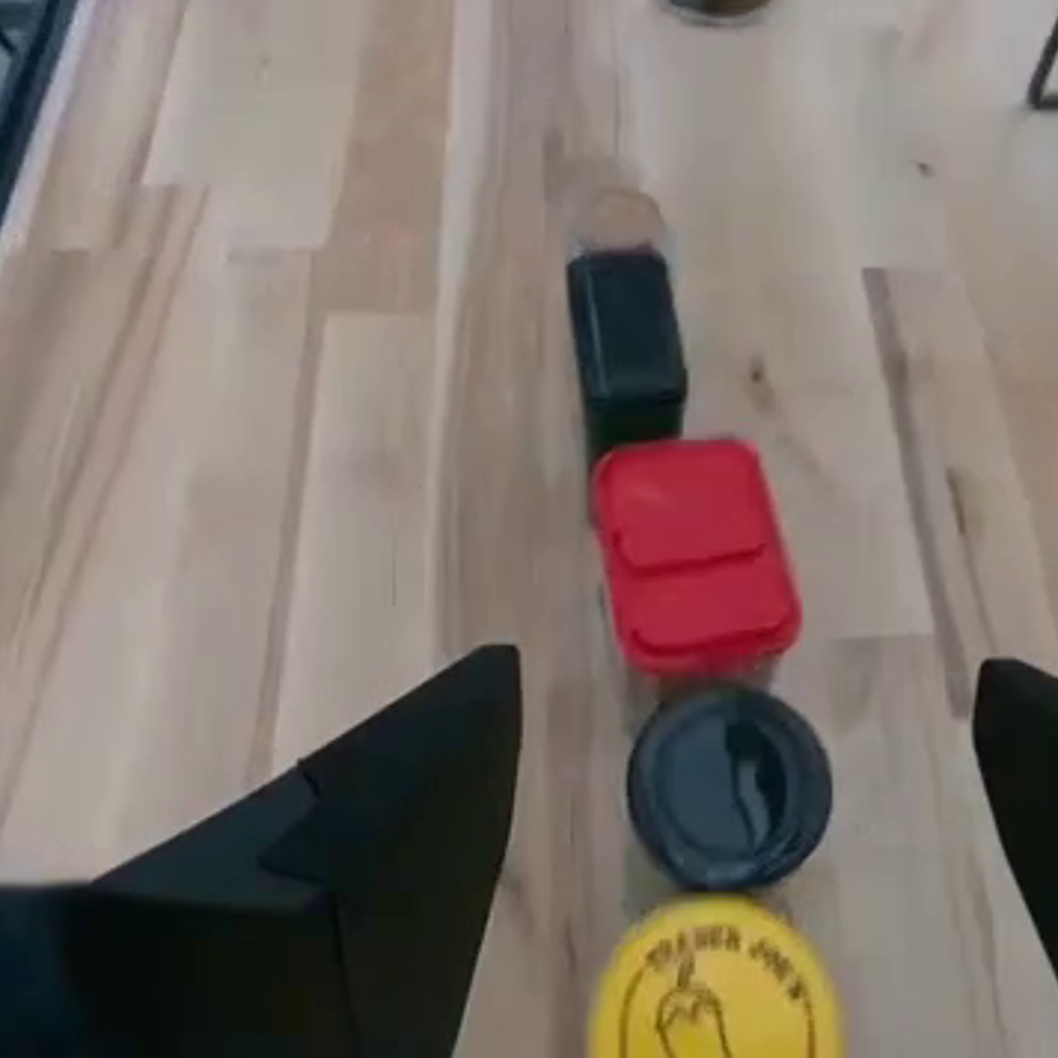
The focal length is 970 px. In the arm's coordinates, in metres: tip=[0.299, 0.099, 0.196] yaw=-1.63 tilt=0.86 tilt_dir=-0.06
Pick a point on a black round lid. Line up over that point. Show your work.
Black round lid: at (729, 771)
Where the gripper would land: (718, 853)
Offset right in the picture ≈ 0.003 m
Offset up in the picture ≈ 0.017 m
Picture right, in the arm's axes = (cos(yaw), sin(yaw)) = (cos(-1.63), sin(-1.63)) = (-0.059, -0.998)
Picture up, in the arm's axes = (-sin(yaw), cos(yaw)) = (0.998, -0.059)
Move = offset right × picture right + offset up × picture up = 0.003 × (-0.059, -0.998) + 0.017 × (0.998, -0.059) = (0.017, -0.004) m
Target = tip + move = (0.299, 0.099) + (0.017, -0.004) = (0.316, 0.095) m
Distance to move = √(0.017² + (-0.004)²) = 0.017 m
Lined up to begin with (within 0.02 m)? 0.017 < 0.02, so yes
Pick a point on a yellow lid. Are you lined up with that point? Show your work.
Yellow lid: at (714, 985)
Where the gripper would land: (718, 853)
Offset right in the picture ≈ -0.002 m
Offset up in the picture ≈ -0.024 m
Picture right, in the arm's axes = (cos(yaw), sin(yaw)) = (cos(-1.63), sin(-1.63)) = (-0.059, -0.998)
Picture up, in the arm's axes = (-sin(yaw), cos(yaw)) = (0.998, -0.059)
Move = offset right × picture right + offset up × picture up = -0.002 × (-0.059, -0.998) + (-0.024) × (0.998, -0.059) = (-0.024, 0.003) m
Target = tip + move = (0.299, 0.099) + (-0.024, 0.003) = (0.275, 0.102) m
Distance to move = √((-0.024)² + 0.003²) = 0.024 m
Lined up (within 0.02 m)? 0.024 ≥ 0.02, so no
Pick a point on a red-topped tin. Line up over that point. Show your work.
Red-topped tin: at (702, 595)
Where the gripper would land: (718, 853)
Offset right in the picture ≈ -0.001 m
Offset up in the picture ≈ 0.069 m
Picture right, in the arm's axes = (cos(yaw), sin(yaw)) = (cos(-1.63), sin(-1.63)) = (-0.059, -0.998)
Picture up, in the arm's axes = (-sin(yaw), cos(yaw)) = (0.998, -0.059)
Move = offset right × picture right + offset up × picture up = -0.001 × (-0.059, -0.998) + 0.069 × (0.998, -0.059) = (0.069, -0.003) m
Target = tip + move = (0.299, 0.099) + (0.069, -0.003) = (0.368, 0.096) m
Distance to move = √(0.069² + (-0.003)²) = 0.069 m
Lined up to begin with (within 0.02 m)? 0.069 ≥ 0.02, so no
